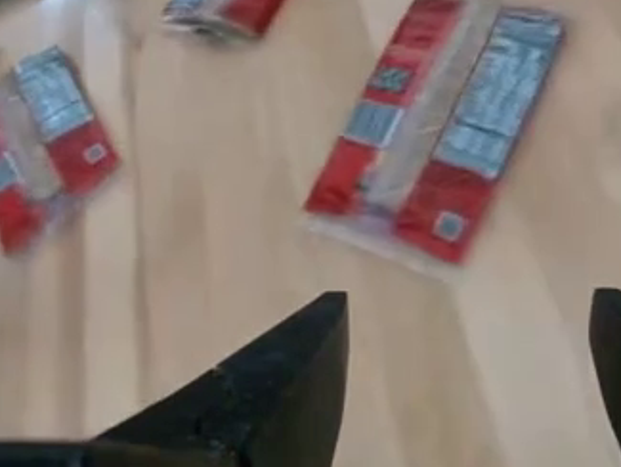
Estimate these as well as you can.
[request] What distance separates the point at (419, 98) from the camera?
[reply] 356 millimetres
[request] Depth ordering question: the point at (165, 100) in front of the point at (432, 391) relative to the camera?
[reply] no
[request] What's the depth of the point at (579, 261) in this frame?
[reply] 293 millimetres
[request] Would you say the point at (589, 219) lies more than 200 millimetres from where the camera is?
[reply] yes
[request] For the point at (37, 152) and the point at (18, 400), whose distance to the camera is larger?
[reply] the point at (37, 152)
